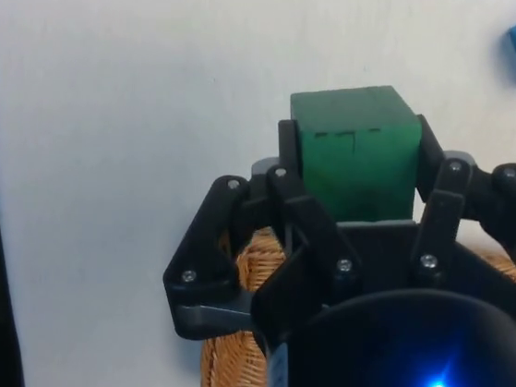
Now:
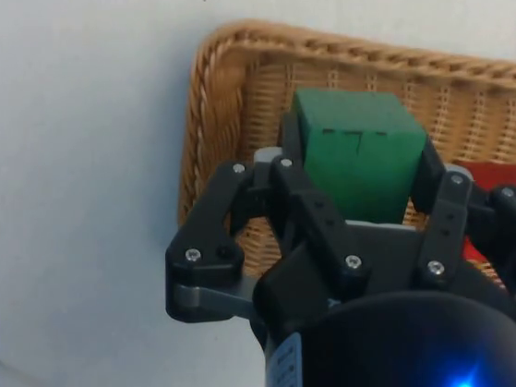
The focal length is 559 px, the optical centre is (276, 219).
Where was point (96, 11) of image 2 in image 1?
[135, 208]
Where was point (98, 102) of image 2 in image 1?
[133, 268]
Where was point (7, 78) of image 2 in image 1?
[61, 254]
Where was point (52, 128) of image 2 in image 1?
[95, 288]
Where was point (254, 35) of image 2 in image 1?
[263, 249]
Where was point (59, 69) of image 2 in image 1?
[103, 247]
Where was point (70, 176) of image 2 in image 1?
[108, 321]
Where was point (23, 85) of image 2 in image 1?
[73, 259]
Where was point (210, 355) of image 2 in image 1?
out of view
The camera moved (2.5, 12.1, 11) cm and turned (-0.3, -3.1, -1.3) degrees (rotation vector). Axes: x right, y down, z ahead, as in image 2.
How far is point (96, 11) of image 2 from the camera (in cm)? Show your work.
In image 1: (135, 208)
Lens distortion: small
Without the rotation = (135, 208) rotated by (0.3, 3.1, 1.3) degrees = (167, 202)
Disparity in y = 202 - 11 = 191 px
Pixels from centre = 202 - 219 = -17 px
Depth = (focal length * move down - pixels from centre * move ahead) / disparity = (559 * 12.1 - (-17) * 11) / 191 = (6763.9 - (-187)) / 191 = 6950.9 / 191 = 36.4 cm
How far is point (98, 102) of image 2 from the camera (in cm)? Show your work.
In image 1: (133, 268)
Lens distortion: small
Without the rotation = (133, 268) rotated by (0.3, 3.1, 1.3) degrees = (164, 262)
Disparity in y = 262 - 102 = 160 px
Pixels from centre = 262 - 219 = 43 px
Depth = (focal length * move down - pixels from centre * move ahead) / disparity = (559 * 12.1 - 43 * 11) / 160 = (6763.9 - 473) / 160 = 6290.9 / 160 = 39.3 cm
